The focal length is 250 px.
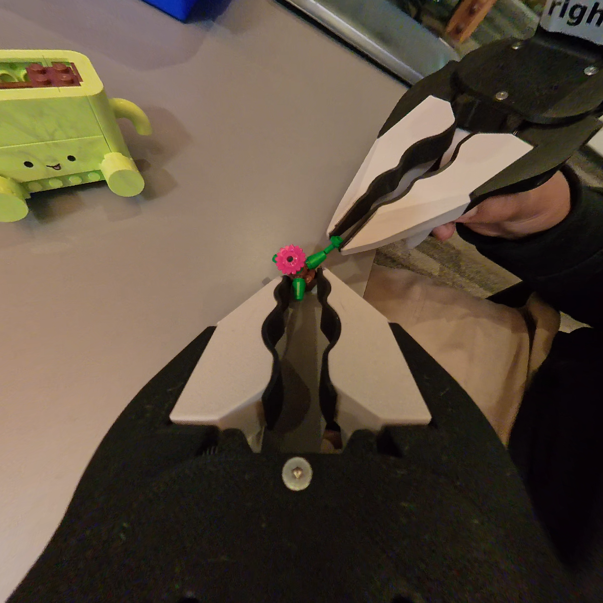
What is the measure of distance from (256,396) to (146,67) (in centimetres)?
22.7

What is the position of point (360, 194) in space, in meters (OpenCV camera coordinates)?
(0.030, -0.055, 0.130)

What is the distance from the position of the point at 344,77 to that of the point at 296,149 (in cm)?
11.1

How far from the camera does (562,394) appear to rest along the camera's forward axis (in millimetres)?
200

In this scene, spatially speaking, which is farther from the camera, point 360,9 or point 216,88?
point 360,9

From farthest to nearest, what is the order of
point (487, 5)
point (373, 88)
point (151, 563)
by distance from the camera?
point (487, 5)
point (373, 88)
point (151, 563)

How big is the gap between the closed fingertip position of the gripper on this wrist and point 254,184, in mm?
75

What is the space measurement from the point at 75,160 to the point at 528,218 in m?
0.264

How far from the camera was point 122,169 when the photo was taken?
12.0cm

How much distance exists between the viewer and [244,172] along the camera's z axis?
17.2cm

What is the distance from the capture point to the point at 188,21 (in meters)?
0.192

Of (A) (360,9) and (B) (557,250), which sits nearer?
(B) (557,250)

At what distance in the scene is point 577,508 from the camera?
15.4 centimetres

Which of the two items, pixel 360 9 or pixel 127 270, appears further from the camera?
pixel 360 9

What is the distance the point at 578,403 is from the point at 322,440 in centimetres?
19.7

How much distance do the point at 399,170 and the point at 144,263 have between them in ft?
0.471

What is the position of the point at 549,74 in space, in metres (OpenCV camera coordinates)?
(0.127, -0.116, 0.130)

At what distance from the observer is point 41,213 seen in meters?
0.126

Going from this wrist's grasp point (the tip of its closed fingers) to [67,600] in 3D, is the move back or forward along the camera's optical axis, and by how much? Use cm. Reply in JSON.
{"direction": "back", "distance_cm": 11.6}

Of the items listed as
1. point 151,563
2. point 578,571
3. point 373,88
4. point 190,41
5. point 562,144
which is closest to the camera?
point 151,563

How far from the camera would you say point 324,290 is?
0.394 feet

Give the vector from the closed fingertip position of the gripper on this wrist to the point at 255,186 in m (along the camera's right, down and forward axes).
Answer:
(-0.031, -0.063, 0.018)

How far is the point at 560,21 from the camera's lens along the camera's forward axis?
5.09 inches

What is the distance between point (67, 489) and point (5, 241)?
114 millimetres

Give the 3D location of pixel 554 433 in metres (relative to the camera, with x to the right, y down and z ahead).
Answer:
(0.187, 0.098, 0.187)

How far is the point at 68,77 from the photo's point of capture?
0.344ft

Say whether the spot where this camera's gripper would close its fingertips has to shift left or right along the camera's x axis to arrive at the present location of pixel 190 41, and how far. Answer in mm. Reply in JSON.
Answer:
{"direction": "left", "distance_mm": 82}
